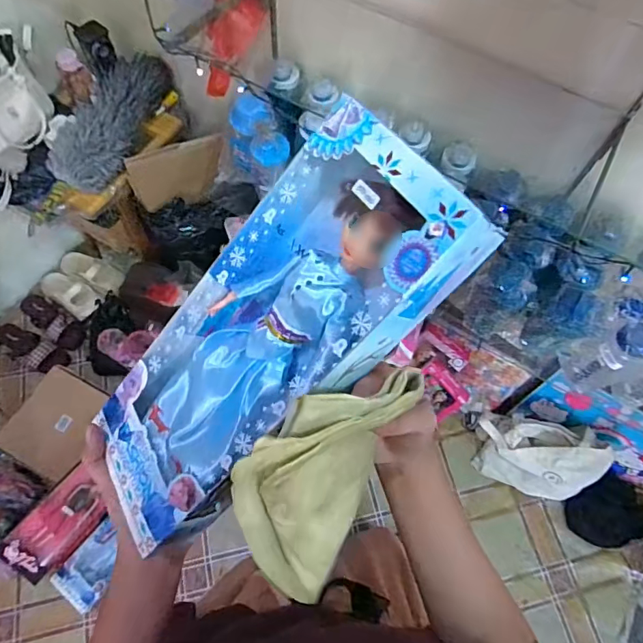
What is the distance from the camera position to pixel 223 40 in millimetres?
889

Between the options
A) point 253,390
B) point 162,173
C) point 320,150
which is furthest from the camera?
point 162,173

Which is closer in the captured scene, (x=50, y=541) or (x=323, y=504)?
(x=323, y=504)

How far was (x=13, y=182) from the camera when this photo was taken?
3.618ft

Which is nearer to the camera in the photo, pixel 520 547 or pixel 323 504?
pixel 323 504

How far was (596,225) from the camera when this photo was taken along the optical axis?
2.836 feet

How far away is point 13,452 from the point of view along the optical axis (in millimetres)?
1308

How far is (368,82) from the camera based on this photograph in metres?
0.941

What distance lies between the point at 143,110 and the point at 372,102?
595 mm

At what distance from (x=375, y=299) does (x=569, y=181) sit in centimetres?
75.6

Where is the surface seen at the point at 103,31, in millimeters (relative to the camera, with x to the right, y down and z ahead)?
(-513, -683, 1108)

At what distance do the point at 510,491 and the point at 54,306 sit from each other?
156.7cm

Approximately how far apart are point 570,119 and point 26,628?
66.52 inches

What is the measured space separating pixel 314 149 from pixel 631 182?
0.911 meters

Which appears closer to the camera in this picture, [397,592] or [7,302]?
[397,592]

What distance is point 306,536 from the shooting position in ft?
1.047

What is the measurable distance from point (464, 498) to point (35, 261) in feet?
4.958

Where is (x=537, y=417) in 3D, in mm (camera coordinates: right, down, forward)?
(597, 265, 1303)

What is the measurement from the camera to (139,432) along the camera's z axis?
35.6 cm

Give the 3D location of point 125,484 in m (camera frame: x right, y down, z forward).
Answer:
(-0.148, 0.123, 0.356)

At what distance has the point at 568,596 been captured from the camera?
1245 mm

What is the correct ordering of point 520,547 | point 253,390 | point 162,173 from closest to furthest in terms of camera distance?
1. point 253,390
2. point 162,173
3. point 520,547

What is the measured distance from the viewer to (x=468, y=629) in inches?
14.14
